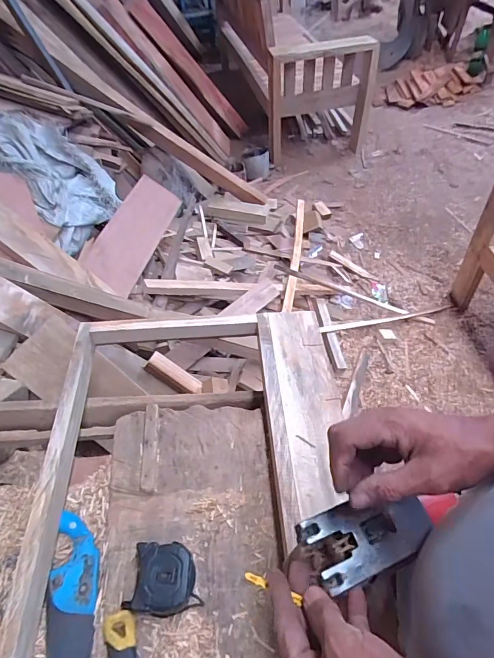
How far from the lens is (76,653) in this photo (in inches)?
20.66

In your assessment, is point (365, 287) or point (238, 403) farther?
point (365, 287)

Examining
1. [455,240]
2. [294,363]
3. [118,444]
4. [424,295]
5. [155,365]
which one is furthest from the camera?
[455,240]

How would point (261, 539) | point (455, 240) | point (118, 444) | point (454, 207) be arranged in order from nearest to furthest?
point (261, 539), point (118, 444), point (455, 240), point (454, 207)

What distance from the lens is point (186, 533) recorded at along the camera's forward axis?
61.4 cm

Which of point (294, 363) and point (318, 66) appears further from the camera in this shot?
point (318, 66)

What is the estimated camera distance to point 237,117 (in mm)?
2610

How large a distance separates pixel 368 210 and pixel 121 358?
1.874 metres

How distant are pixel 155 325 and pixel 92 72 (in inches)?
53.06

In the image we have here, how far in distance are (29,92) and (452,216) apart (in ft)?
7.308

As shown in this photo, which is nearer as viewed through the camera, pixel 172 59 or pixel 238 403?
pixel 238 403

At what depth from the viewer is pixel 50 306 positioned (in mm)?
1056

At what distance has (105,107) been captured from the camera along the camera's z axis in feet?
5.396

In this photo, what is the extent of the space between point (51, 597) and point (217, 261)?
4.095 ft

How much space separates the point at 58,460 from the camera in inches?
25.14

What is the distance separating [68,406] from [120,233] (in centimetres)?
88.9

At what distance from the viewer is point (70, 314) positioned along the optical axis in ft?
3.728

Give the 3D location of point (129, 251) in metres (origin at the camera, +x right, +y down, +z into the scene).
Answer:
(-0.430, -0.285, 1.474)

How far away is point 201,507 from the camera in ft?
2.092

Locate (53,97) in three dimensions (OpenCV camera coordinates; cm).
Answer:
(-72.2, -86.4, 150.5)

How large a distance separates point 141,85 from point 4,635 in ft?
6.593

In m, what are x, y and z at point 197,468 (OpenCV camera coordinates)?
(-0.083, 0.236, 0.679)

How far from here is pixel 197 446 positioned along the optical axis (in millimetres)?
706
